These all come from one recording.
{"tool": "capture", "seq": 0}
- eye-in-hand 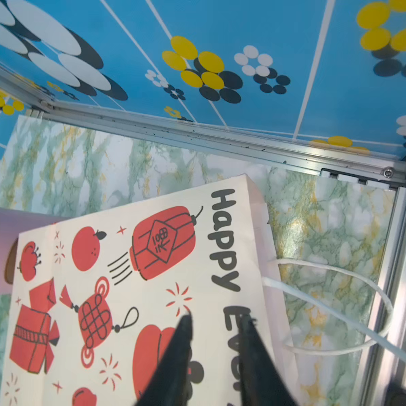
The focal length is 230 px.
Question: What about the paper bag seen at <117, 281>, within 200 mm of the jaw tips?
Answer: yes

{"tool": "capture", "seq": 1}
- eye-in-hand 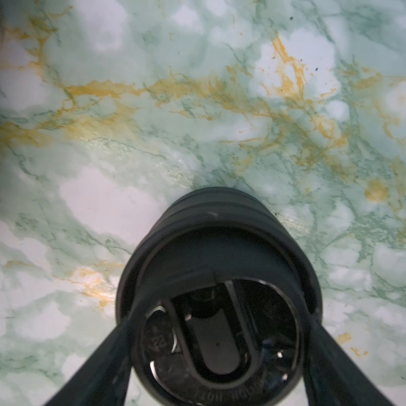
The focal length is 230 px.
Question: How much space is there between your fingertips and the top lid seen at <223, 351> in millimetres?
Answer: 15 mm

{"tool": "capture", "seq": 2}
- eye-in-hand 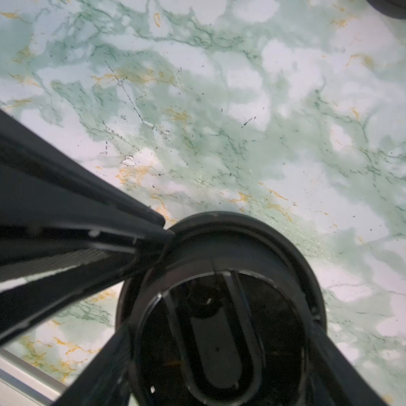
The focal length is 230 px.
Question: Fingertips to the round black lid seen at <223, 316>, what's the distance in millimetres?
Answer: 19 mm

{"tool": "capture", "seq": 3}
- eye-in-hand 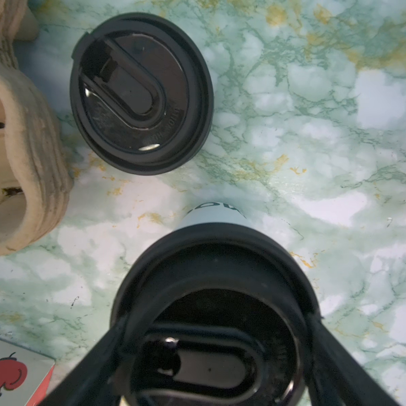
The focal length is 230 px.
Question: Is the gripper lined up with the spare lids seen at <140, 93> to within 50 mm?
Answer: no

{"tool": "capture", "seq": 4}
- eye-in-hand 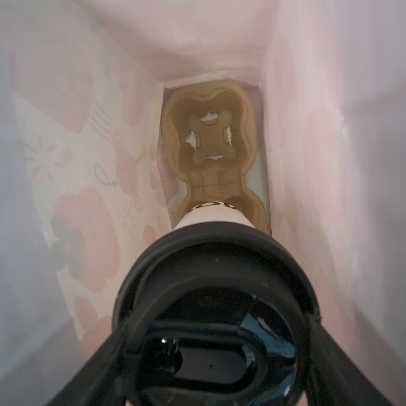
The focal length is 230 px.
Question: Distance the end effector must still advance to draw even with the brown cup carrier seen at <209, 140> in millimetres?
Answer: 235 mm

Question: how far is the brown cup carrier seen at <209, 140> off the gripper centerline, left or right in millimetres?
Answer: left 3 mm

